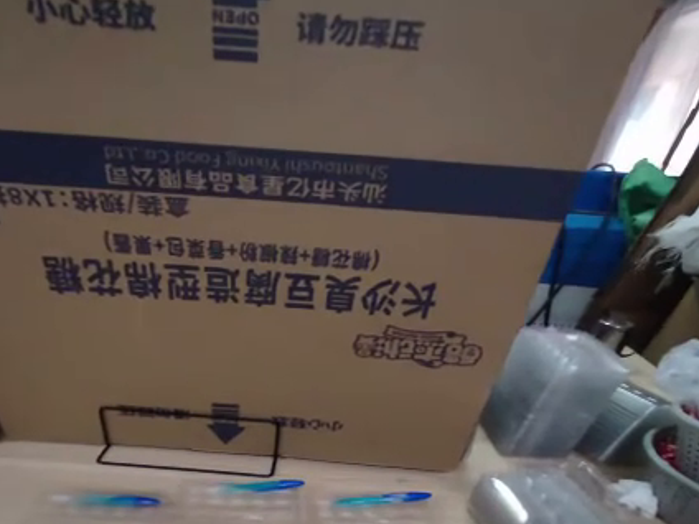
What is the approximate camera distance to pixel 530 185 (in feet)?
1.725

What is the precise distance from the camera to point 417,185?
20.70 inches

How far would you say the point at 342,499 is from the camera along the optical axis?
570 mm

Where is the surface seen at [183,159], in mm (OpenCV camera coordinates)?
(-147, -112, 512)

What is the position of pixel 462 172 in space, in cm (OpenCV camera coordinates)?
(9.7, -9.4, 52.3)

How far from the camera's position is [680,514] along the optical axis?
608mm

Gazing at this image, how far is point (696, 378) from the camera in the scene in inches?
25.75

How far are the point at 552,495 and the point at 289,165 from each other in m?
0.543

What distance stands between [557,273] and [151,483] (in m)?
1.555

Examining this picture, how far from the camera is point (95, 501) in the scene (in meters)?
0.521

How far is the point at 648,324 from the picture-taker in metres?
1.634

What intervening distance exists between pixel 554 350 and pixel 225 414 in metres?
0.475

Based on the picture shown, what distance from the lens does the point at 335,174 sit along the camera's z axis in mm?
521

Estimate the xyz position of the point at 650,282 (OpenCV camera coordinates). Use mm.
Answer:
(782, 83, 1476)

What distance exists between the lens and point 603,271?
1.815 meters
